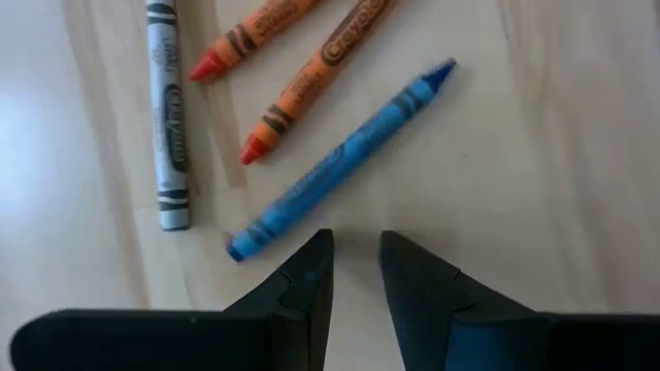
Q: Could you estimate how far the blue crayon at (335, 158) is from the camera?
A: Maybe 10.5 centimeters.
Q: Could you estimate how far pixel (99, 212) is from the camera?
A: Maybe 11.9 centimeters.
Q: Could you estimate how far pixel (516, 93) is from the camera?
A: Maybe 10.4 centimeters.
Q: Could you estimate how far pixel (291, 104) is from the camera?
A: Maybe 10.4 centimeters.
Q: Could you estimate how far pixel (143, 61) is from the camera?
A: Maybe 11.6 centimeters.
Q: Could you estimate how far pixel (39, 93) is from the camera?
A: Maybe 12.0 centimeters.
Q: Say the depth of pixel (196, 82).
A: The depth is 11.4 centimeters.
